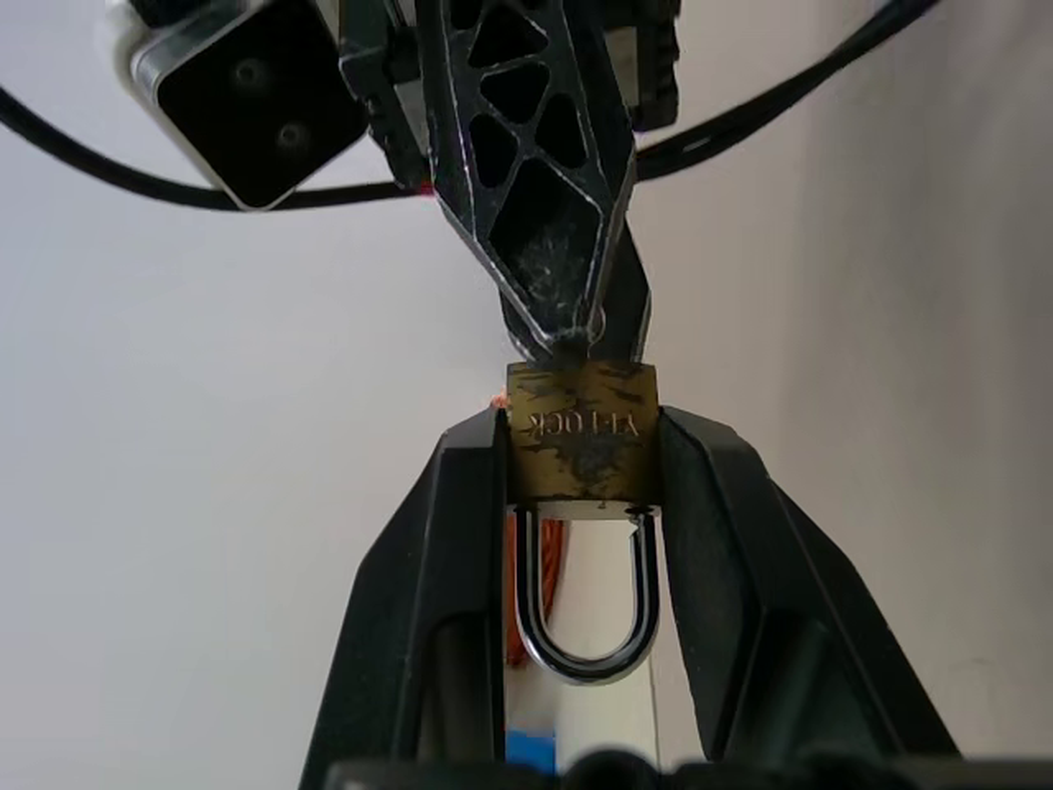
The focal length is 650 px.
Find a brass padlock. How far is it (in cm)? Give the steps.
Pixel: (579, 432)
Endpoints: (509, 432), (657, 432)
Span in pixels = 657 - 509 = 148 px
Real span: about 2.1 cm
Depth = focal length * real span / span in pixels = 650 * 2.1 / 148 = 9.2 cm
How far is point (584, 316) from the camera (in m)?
0.093
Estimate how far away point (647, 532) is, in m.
0.096
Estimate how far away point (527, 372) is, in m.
0.093
